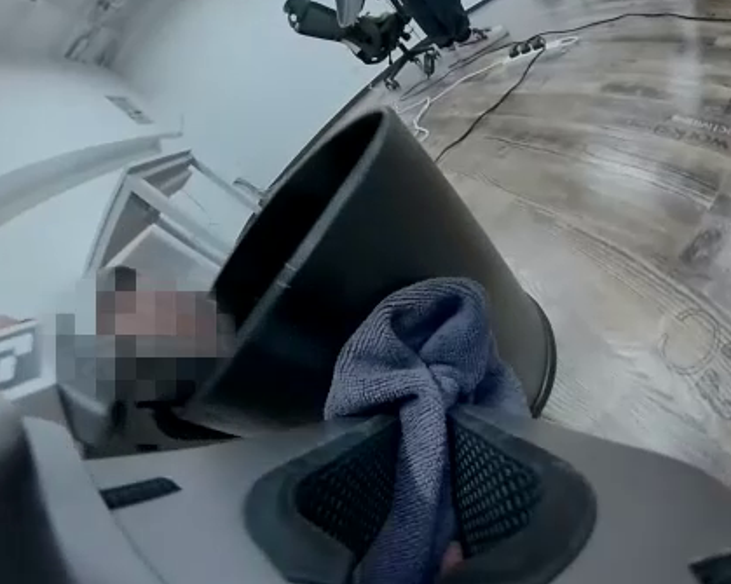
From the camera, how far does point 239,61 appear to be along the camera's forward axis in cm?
240.6

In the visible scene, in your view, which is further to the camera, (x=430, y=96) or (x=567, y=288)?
(x=430, y=96)

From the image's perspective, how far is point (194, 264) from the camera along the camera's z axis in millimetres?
1859

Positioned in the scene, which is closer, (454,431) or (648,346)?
(454,431)

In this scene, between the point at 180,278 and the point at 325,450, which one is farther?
the point at 180,278

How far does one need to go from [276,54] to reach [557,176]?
3.60 meters

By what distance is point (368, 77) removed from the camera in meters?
2.77

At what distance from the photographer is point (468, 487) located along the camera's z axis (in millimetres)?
81

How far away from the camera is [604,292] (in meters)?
0.20

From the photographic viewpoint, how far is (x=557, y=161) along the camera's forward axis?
1.045 ft

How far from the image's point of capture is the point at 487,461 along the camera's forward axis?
0.232ft

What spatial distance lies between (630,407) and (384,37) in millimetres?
2356

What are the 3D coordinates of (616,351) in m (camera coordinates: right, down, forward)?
(0.222, 0.059, 0.169)

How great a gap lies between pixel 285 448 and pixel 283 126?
3691 millimetres

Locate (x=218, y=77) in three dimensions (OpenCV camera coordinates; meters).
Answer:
(-1.843, -2.415, 2.462)

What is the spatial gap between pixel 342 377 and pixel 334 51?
3.76m

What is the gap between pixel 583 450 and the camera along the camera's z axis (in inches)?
2.10

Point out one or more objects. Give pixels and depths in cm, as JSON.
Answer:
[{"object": "bunched blue cloth", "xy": [431, 330], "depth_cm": 11.0}]
